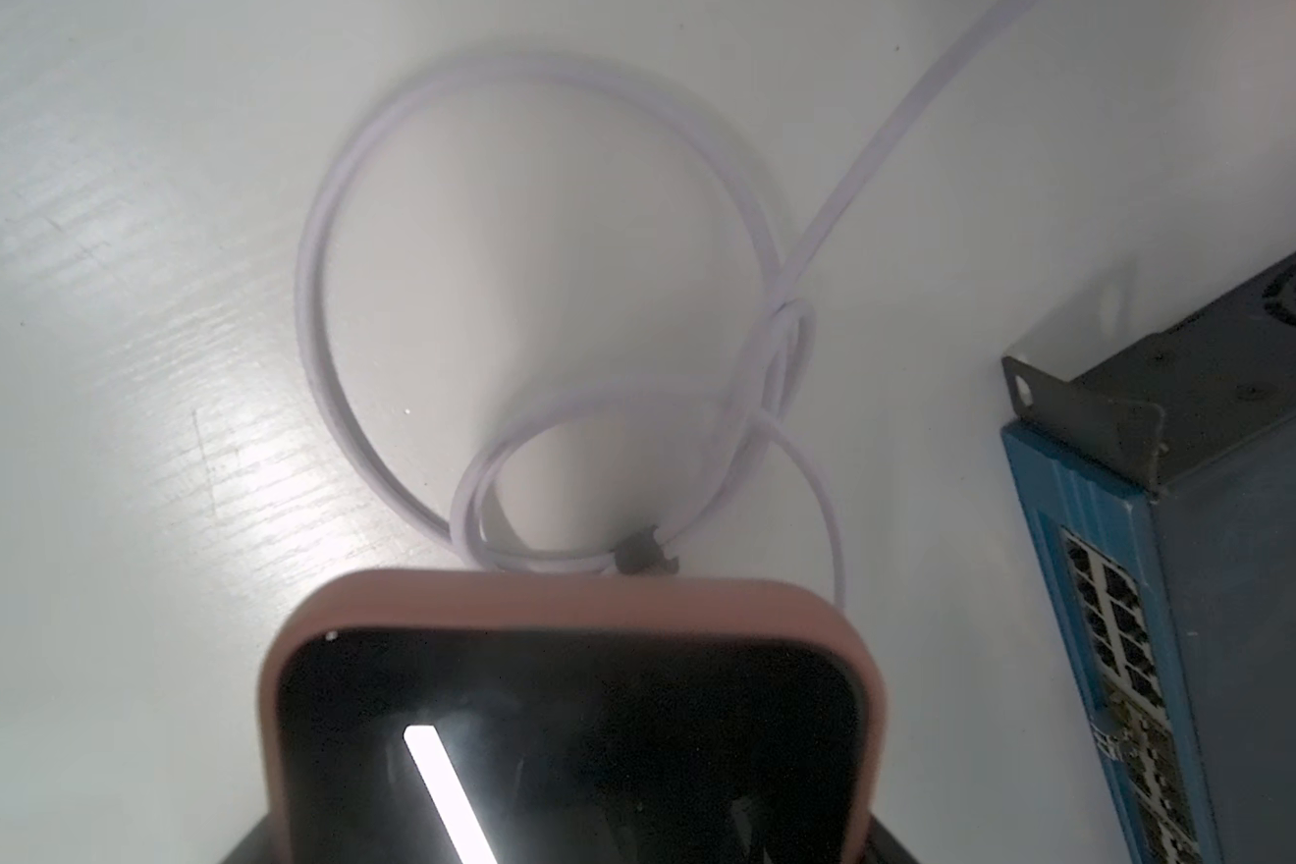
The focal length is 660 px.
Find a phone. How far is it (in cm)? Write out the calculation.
Position in the image: (572, 769)
Edge pixels: (271, 810), (868, 810)
Span in pixels = 868 − 271 = 597 px
Actual span ≈ 7.3 cm
Depth = focal length × actual span ÷ span in pixels = 660 × 7.3 ÷ 597 = 8.1 cm
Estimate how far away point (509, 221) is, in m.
0.150
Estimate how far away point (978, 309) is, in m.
0.172
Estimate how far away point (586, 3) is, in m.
0.135
